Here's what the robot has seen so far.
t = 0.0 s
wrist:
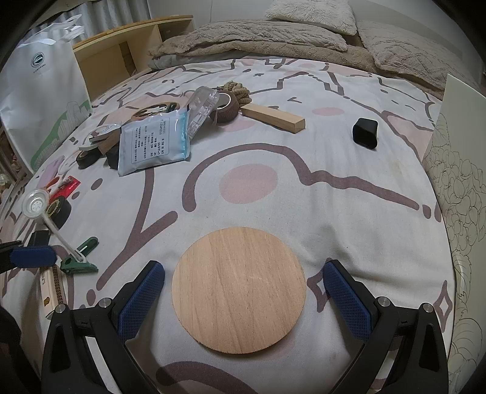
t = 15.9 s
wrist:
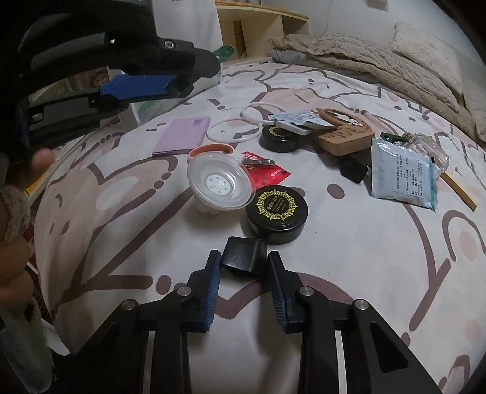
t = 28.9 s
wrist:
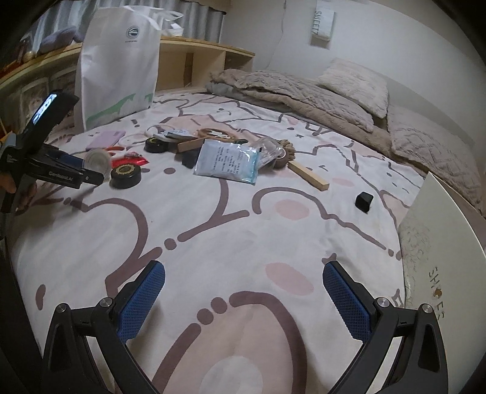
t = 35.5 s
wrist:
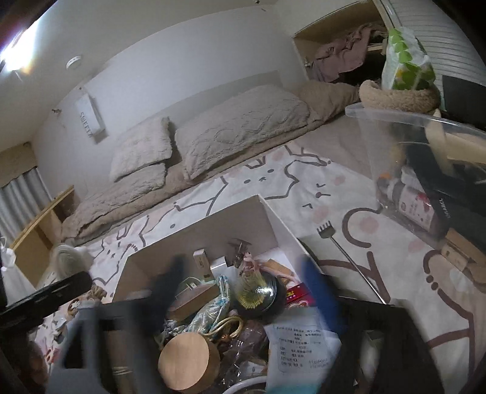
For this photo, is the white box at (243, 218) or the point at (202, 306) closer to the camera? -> point at (202, 306)
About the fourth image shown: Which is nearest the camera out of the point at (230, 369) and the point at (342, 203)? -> point at (230, 369)
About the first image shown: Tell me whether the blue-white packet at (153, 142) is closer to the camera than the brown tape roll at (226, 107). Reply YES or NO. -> YES
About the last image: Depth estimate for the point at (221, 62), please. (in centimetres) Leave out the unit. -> 91.8
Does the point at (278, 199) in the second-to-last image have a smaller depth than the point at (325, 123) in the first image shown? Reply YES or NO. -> NO
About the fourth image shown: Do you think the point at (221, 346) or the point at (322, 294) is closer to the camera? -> point at (322, 294)
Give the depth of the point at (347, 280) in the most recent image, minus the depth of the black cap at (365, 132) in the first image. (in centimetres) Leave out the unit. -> 7.3
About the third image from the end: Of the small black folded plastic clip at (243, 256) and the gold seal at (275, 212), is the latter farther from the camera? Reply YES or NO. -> YES
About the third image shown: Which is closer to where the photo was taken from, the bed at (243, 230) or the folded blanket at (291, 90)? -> bed
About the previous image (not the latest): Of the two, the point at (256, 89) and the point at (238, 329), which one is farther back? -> point at (256, 89)
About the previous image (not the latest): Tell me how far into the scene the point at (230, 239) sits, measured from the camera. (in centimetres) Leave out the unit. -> 18.8
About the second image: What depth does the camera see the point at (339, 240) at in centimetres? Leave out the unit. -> 13.6
